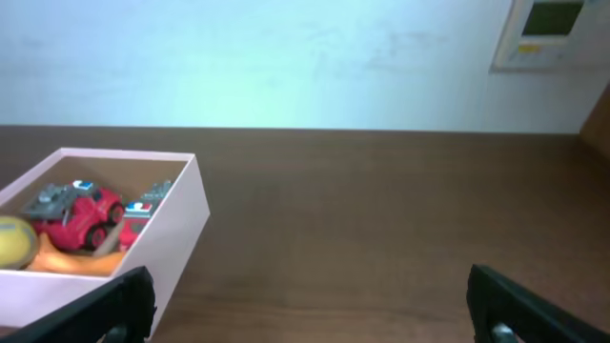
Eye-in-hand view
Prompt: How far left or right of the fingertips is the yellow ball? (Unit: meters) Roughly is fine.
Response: 0.29 metres left

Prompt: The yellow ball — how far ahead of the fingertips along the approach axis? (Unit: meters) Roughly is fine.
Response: ~0.18 metres

